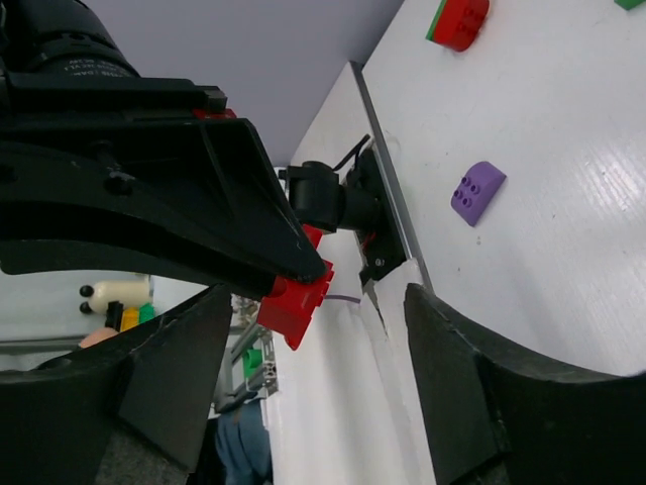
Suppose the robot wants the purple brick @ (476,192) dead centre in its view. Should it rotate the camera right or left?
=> right
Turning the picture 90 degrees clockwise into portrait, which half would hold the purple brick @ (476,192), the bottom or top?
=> bottom
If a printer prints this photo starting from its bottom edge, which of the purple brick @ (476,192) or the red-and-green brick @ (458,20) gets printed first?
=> the purple brick
